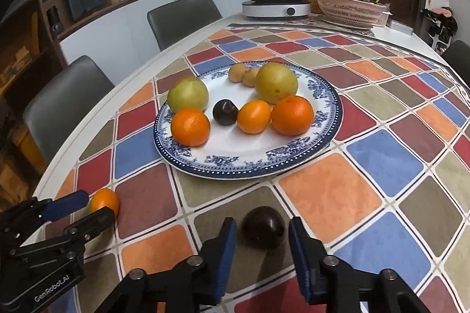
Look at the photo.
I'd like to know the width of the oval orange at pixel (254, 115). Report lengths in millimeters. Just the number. 31
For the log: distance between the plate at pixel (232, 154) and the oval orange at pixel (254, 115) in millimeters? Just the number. 41
